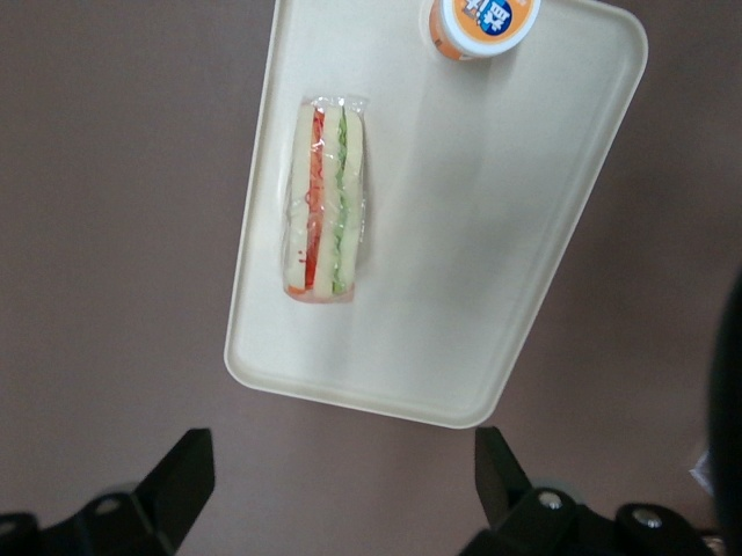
1. Is the sandwich less than 0.09 metres wide from edge to edge? Return a boolean.
true
2. Toward which side of the frame must the tray near (463, 254) be moved to get to the sandwich? Say left or right.
left
